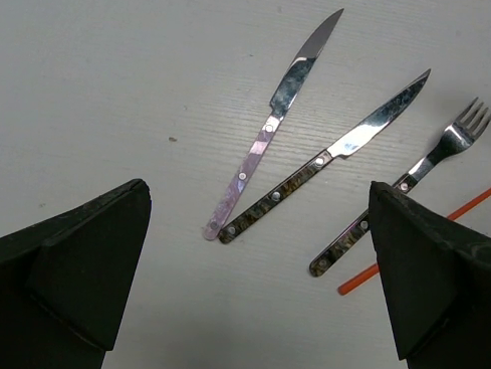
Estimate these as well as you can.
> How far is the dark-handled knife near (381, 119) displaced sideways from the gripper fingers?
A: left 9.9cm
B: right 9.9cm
B
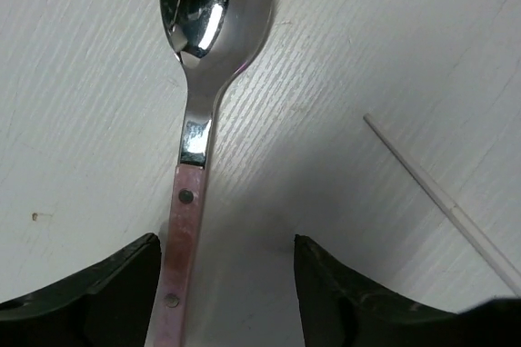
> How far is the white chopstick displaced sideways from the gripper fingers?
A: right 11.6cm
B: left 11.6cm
A
